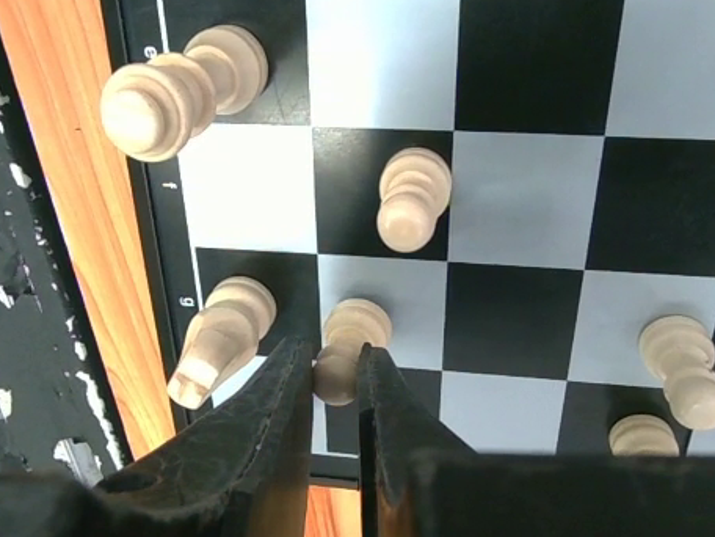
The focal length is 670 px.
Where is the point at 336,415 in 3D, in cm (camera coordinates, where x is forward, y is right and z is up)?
(18.7, -0.6, -4.1)

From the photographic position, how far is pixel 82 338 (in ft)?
0.70

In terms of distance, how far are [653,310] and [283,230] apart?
0.294 ft

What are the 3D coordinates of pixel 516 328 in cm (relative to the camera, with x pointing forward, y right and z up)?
(16.5, 3.9, -1.5)

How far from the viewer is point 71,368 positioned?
0.22 meters

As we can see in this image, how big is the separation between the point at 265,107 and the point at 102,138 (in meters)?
0.06

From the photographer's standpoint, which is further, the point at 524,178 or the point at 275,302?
the point at 275,302

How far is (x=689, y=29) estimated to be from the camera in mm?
130

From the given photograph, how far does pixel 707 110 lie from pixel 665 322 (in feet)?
0.16

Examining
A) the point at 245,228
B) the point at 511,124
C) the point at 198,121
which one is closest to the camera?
the point at 198,121

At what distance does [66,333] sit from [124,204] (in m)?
0.05

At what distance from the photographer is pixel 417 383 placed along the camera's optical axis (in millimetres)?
178

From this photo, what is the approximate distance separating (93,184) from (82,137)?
0.043 feet

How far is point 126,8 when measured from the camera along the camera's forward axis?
0.481 ft

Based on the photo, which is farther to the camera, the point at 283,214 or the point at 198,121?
the point at 283,214

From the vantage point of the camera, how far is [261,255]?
168 millimetres

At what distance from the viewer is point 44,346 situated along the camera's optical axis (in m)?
0.22

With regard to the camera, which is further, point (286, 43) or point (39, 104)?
point (39, 104)

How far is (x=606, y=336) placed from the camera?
162 millimetres

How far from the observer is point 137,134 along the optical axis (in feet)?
0.35

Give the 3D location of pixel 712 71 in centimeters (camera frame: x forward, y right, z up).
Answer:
(13.2, 7.0, 3.9)

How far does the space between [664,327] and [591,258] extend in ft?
0.08

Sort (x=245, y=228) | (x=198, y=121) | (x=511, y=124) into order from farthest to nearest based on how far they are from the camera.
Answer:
(x=245, y=228) → (x=511, y=124) → (x=198, y=121)
